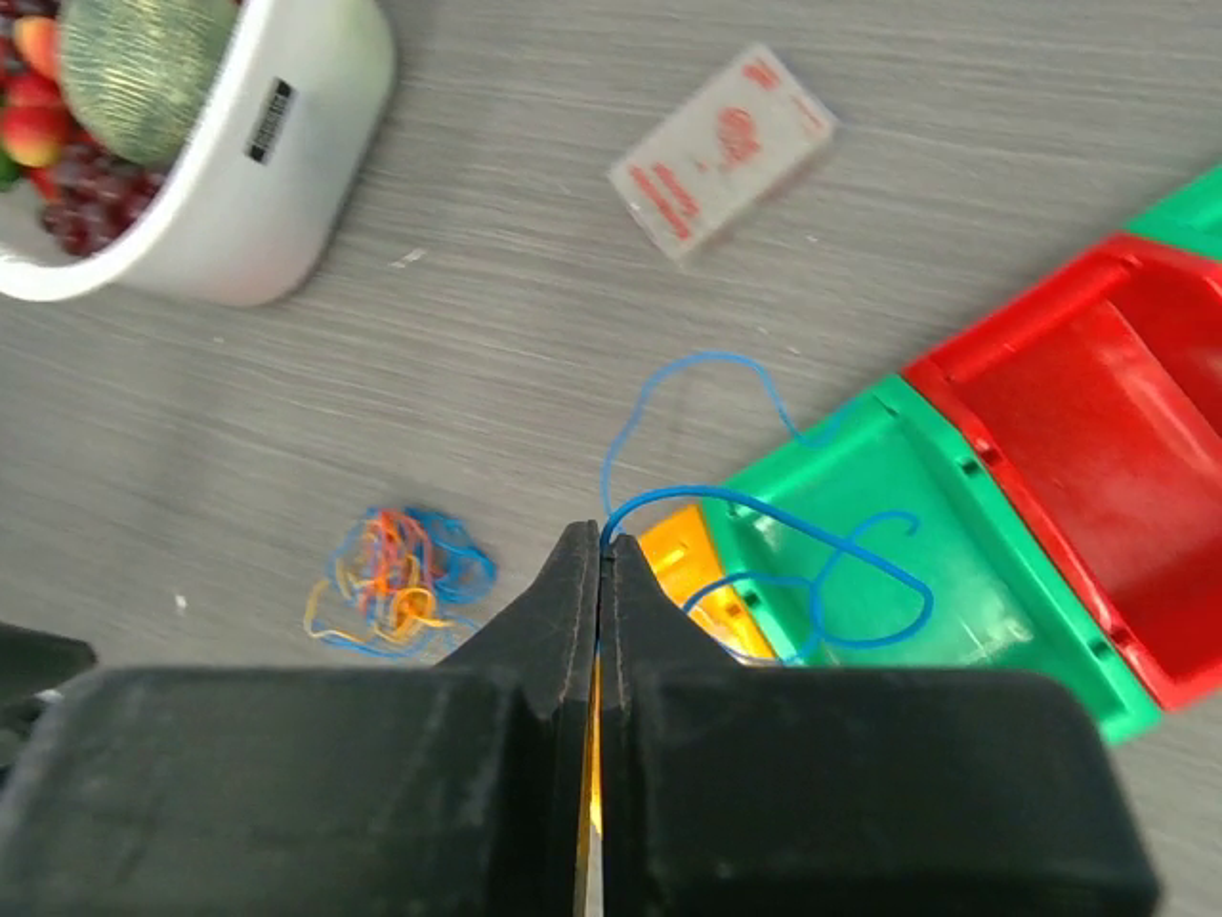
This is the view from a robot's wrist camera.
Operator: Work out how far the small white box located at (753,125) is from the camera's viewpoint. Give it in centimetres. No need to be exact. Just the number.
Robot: 41
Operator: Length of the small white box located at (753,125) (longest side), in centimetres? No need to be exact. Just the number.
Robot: 11
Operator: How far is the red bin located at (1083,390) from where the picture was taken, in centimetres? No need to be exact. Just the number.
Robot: 38
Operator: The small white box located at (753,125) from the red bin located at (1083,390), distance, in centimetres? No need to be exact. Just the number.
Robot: 22
